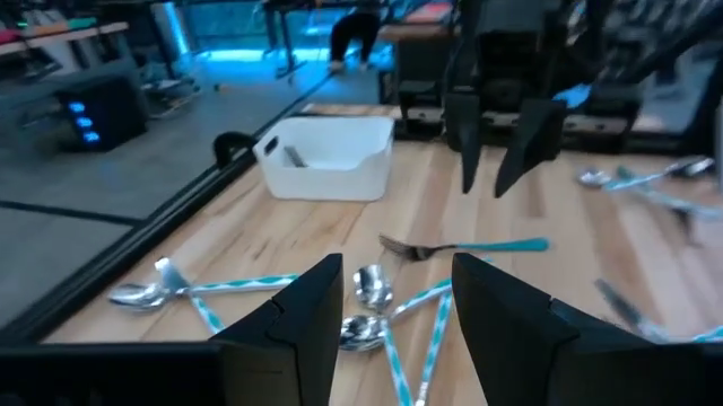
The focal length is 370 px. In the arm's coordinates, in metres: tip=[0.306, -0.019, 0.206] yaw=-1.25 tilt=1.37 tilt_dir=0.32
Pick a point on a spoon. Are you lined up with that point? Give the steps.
Spoon: pixel (373, 285)
Where the gripper would land if it went straight down: below the picture
Gap right in the picture ≈ -0.008 m
Gap up in the picture ≈ 0.195 m
Picture right, in the arm's axes = (cos(yaw), sin(yaw)) = (cos(-1.25), sin(-1.25)) = (0.315, -0.949)
Picture up, in the arm's axes = (-sin(yaw), cos(yaw)) = (0.949, 0.315)
Move = gap right × picture right + gap up × picture up = -0.008 × (0.315, -0.949) + 0.195 × (0.949, 0.315) = (0.183, 0.069) m
Target = tip + move = (0.306, -0.019) + (0.183, 0.069) = (0.489, 0.050) m
Distance to move = √(0.183² + 0.069²) = 0.196 m
Lined up (within 0.02 m)? 0.196 ≥ 0.02, so no
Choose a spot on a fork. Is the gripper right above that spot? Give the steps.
Fork: pixel (418, 253)
Where the gripper would land if it went straight down: below the picture
Gap right in the picture ≈ 0.048 m
Gap up in the picture ≈ 0.261 m
Picture right, in the arm's axes = (cos(yaw), sin(yaw)) = (cos(-1.25), sin(-1.25)) = (0.315, -0.949)
Picture up, in the arm's axes = (-sin(yaw), cos(yaw)) = (0.949, 0.315)
Move = gap right × picture right + gap up × picture up = 0.048 × (0.315, -0.949) + 0.261 × (0.949, 0.315) = (0.263, 0.037) m
Target = tip + move = (0.306, -0.019) + (0.263, 0.037) = (0.569, 0.018) m
Distance to move = √(0.263² + 0.037²) = 0.266 m
Lined up (within 0.02 m)? 0.266 ≥ 0.02, so no
